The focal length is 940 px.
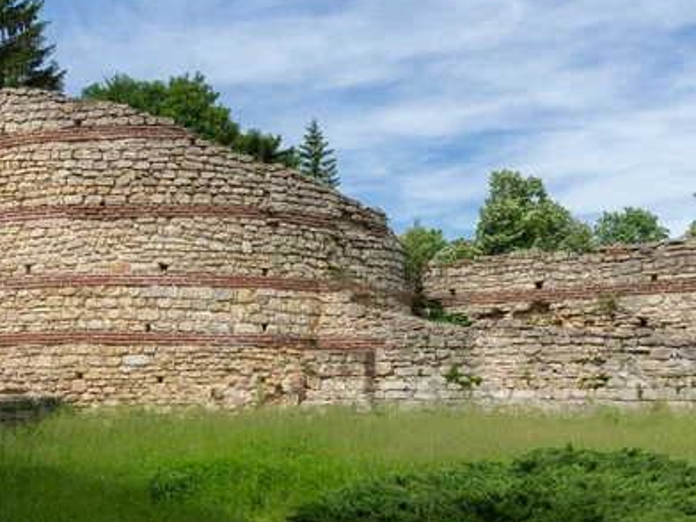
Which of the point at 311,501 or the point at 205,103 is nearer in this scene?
the point at 311,501

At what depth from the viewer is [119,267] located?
13.3 metres

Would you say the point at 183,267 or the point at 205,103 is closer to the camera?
the point at 183,267

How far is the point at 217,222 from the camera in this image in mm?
13577

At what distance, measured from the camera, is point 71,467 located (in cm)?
892

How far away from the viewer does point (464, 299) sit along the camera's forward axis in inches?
681

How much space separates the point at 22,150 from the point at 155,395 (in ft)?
13.8

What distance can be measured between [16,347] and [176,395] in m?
2.47

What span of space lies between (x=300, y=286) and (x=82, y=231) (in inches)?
130

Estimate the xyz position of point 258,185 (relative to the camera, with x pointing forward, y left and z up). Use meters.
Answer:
(13.90, 1.34, 1.13)

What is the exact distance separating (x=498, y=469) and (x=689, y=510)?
1.74 metres

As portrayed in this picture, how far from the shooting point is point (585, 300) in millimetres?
16309

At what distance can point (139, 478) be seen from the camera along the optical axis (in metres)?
8.56

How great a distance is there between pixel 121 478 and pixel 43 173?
6.43m

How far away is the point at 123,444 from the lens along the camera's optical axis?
996 centimetres

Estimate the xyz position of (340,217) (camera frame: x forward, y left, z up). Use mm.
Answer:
(14713, 129, 684)

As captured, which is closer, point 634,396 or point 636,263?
point 634,396

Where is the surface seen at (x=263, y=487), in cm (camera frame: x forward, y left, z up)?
(838, 76, -203)

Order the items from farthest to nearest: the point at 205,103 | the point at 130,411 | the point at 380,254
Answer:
the point at 205,103, the point at 380,254, the point at 130,411

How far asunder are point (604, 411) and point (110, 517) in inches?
312

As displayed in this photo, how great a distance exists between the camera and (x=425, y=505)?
7.08m

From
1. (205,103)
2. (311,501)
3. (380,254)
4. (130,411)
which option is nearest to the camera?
(311,501)

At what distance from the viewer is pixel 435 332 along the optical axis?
45.5 feet
